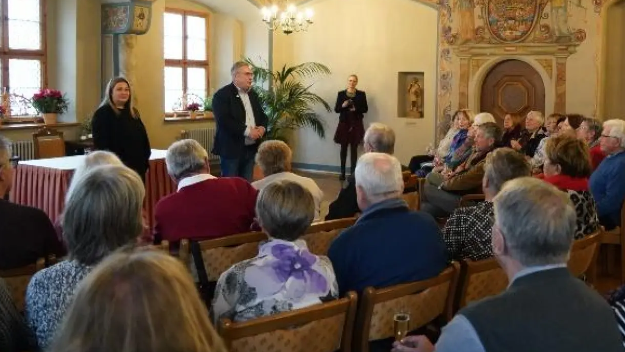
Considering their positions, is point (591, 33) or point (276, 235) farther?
point (591, 33)

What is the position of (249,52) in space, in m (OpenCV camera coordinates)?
(-1.04, -2.02, 12.40)

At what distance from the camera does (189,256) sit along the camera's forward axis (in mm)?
3151

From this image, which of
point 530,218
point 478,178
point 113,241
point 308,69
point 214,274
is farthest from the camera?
point 308,69

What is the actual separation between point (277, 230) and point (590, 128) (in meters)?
5.14

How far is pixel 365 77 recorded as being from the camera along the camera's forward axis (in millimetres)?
11684

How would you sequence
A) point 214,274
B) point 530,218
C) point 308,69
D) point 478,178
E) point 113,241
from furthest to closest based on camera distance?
point 308,69 > point 478,178 > point 214,274 > point 113,241 > point 530,218

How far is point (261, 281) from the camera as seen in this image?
2.37 m

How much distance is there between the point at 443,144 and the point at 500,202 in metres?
6.15

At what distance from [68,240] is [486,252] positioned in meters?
1.78

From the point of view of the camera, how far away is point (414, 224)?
9.36 ft

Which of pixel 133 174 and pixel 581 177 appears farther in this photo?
pixel 581 177

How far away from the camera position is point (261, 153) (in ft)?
14.1

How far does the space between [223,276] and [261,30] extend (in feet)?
33.4

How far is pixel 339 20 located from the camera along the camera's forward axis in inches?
465

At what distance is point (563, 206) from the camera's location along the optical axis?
6.05 feet

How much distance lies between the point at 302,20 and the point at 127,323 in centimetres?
1073

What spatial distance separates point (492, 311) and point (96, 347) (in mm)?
824

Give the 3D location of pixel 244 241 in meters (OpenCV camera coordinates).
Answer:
(-0.29, 0.28, 3.25)

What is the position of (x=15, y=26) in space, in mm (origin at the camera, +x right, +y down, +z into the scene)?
(-3750, -1886, 9640)

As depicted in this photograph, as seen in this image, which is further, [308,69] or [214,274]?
[308,69]

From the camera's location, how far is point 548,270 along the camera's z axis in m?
1.76

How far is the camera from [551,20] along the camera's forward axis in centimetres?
987
